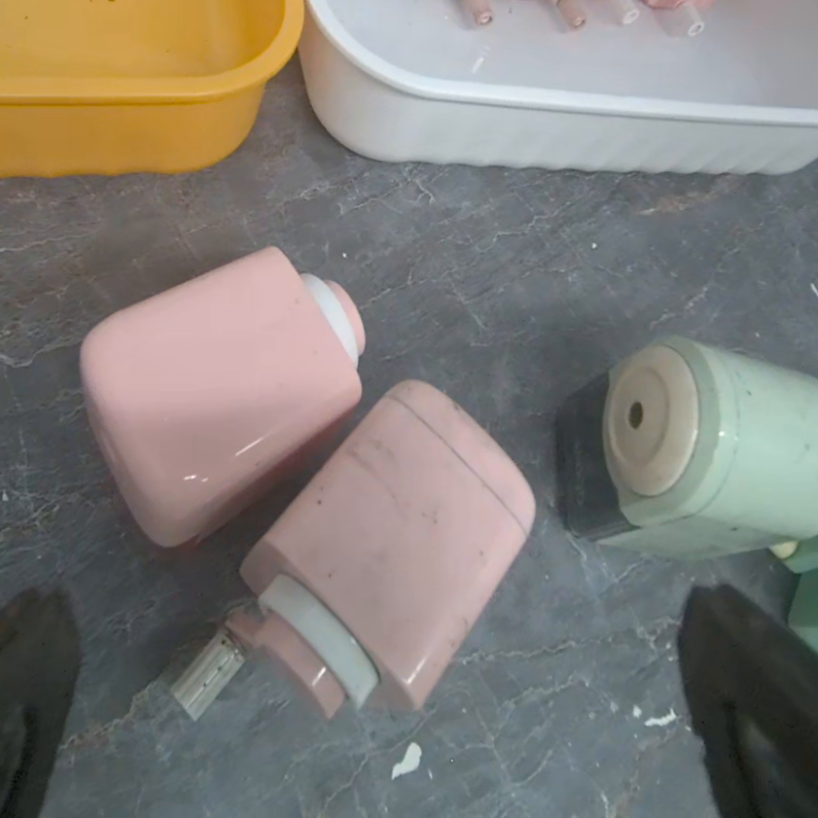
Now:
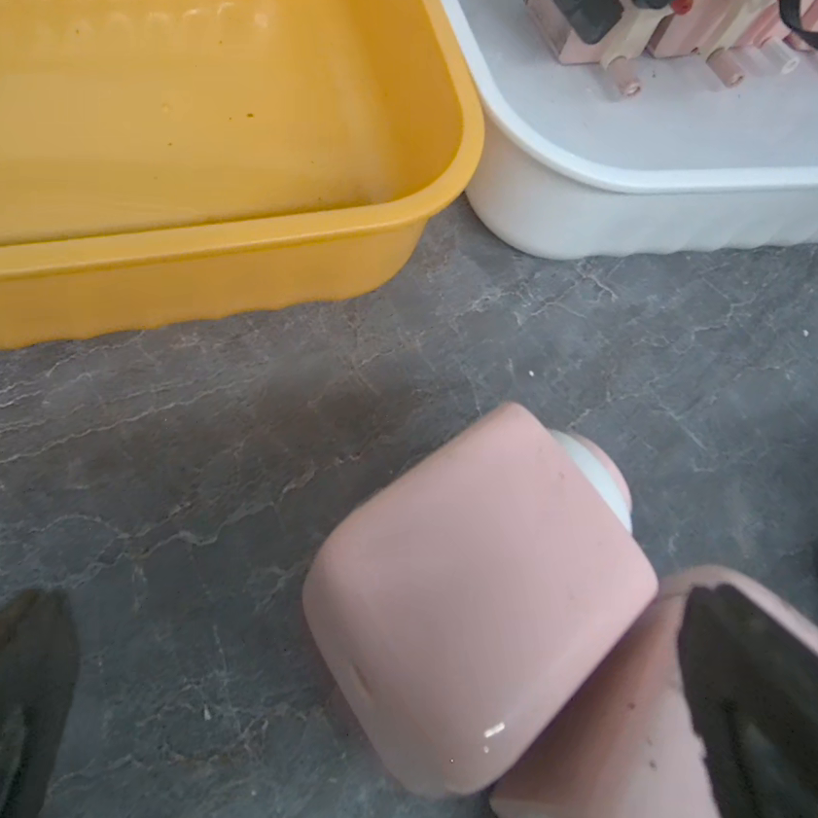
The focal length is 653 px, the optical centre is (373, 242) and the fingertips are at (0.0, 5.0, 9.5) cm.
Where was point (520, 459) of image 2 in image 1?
[266, 286]
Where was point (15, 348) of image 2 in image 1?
out of view
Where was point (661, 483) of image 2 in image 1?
[440, 352]
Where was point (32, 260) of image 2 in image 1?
out of view
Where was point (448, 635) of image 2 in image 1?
[173, 408]
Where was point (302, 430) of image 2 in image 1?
[123, 282]
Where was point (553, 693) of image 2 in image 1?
[256, 460]
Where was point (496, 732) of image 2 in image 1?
[193, 478]
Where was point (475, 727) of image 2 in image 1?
[178, 473]
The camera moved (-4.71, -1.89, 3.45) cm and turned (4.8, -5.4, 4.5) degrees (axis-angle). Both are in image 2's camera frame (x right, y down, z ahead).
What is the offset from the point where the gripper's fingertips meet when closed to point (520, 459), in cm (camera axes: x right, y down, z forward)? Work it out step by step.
Same point in image 1: (266, 286)
Lens distortion: small
With the camera's turn undone = (266, 286) rotated by (-4.8, 5.4, -4.5) degrees = (334, 346)
Parallax in x = 334 - 520 = -186 px
Pixels from centre = 334 - 373 = -39 px
Depth = (focal length * move right - pixels from centre * move ahead) / parallax = (653 * (-4.71) - (-39) * 3.45) / (-186) = (-3075.63 - (-134.55)) / (-186) = -2941.08 / (-186) = 15.8 cm
Right of the camera ~ 3.6 cm
Down from the camera ~ 4.9 cm
From the fingertips = (right, down, depth) - fingertips = (3.6, 4.9, 15.8) - (0.0, 5.0, 9.5) = (3.6, -0.1, 6.3) cm
Would the fingertips close on that exact spot? no
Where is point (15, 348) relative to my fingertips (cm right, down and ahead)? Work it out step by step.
Same point in image 1: out of view, so can't triangulate
Depth by eye ~ 22.1 cm
Right of the camera ~ -12.1 cm
Down from the camera ~ 3.3 cm
From the fingertips = (right, down, depth) - fingertips = (-12.1, 3.3, 22.1) - (0.0, 5.0, 9.5) = (-12.1, -1.7, 12.6) cm
Would the fingertips close on that exact spot? no
